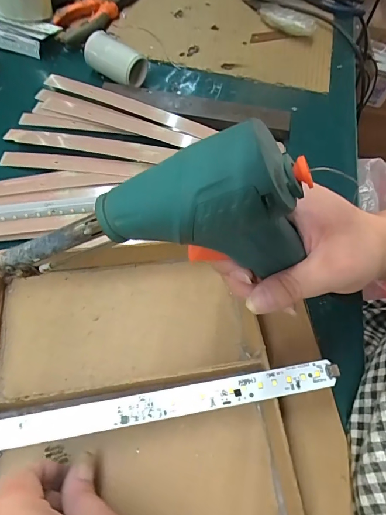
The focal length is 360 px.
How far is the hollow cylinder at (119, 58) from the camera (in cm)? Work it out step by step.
Endpoints: (85, 42), (145, 79)
Actual span ≈ 8.0 cm
Span in the image = √((145 − 85)² + (79 − 42)²) = 70 px
Distance from the camera = focal length × actual span ÷ span in the image = 360 × 8.0 ÷ 70 = 41.1 cm
